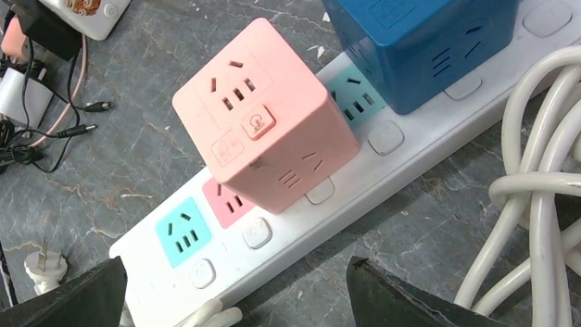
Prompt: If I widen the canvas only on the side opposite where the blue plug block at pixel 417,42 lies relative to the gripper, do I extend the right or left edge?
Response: left

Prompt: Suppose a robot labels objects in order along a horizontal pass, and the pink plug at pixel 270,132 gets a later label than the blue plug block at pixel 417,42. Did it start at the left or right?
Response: right

